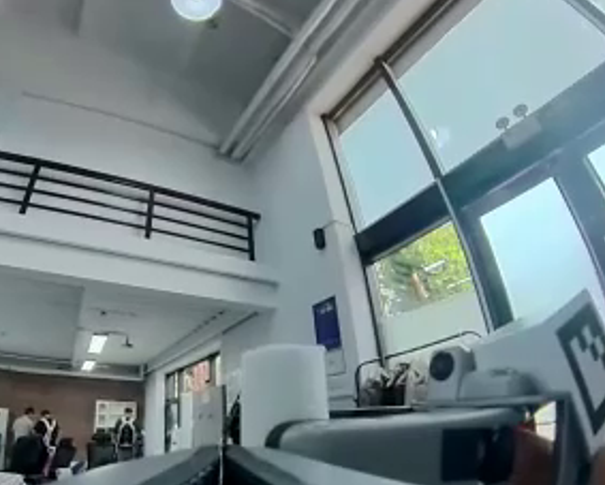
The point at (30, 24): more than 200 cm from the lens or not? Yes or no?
Yes.
